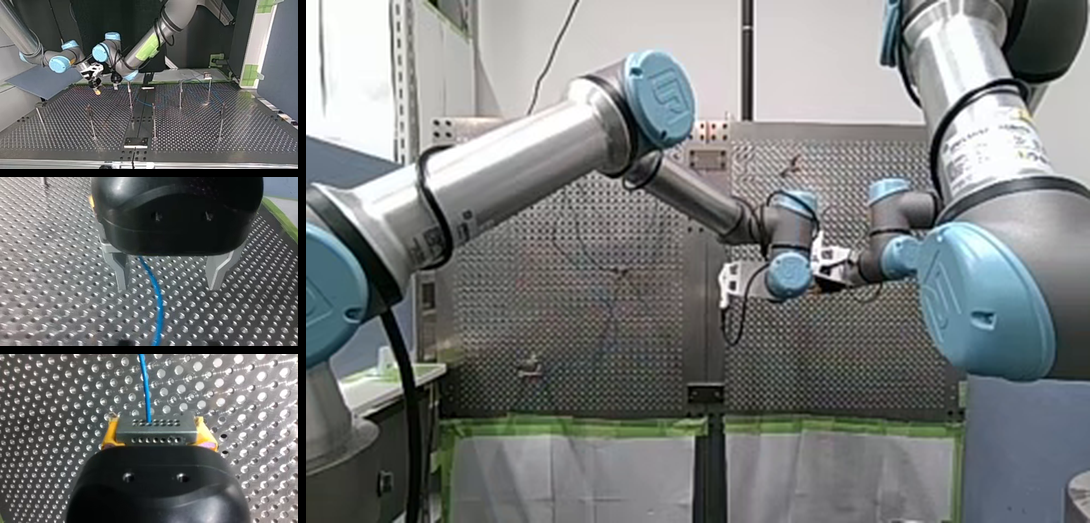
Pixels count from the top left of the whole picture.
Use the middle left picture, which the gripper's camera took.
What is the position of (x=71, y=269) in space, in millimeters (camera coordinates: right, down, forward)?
(-108, 11, 324)

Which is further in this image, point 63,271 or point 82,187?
point 82,187

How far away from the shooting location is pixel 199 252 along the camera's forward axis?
10.3 cm

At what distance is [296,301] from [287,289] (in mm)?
24

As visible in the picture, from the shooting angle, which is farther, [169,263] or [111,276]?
[169,263]

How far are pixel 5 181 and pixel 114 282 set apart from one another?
1.226 ft

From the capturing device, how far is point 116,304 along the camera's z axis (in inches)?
11.32

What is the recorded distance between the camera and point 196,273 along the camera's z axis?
36.4cm

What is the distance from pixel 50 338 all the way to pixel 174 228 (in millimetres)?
208

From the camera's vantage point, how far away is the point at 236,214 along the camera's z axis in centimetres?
8.8

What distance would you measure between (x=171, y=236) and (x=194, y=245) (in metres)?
0.012

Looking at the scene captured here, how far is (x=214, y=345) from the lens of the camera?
0.871 ft

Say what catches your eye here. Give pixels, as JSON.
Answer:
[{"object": "blue cable", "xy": [160, 305]}]

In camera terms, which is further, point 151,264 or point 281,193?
point 281,193

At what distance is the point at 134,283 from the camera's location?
322 millimetres

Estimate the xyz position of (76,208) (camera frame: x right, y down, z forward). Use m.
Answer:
(-0.143, -0.105, 0.459)

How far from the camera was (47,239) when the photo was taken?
0.367 meters

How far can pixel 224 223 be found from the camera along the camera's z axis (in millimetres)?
91
